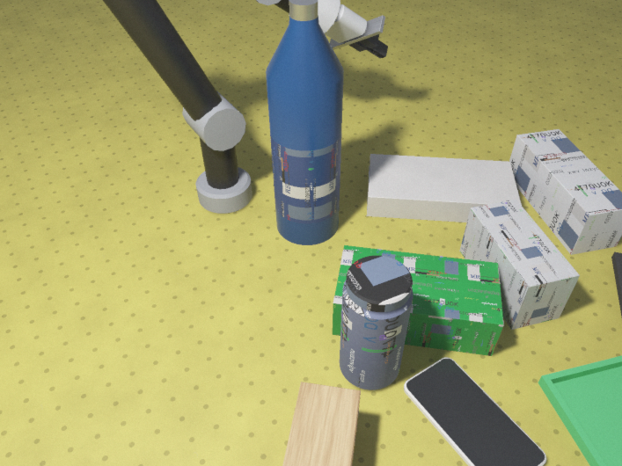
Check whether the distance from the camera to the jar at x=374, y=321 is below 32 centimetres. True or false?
false
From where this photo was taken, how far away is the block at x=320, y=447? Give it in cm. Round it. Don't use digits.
forty-seven centimetres
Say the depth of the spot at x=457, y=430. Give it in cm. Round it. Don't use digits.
fifty-four centimetres
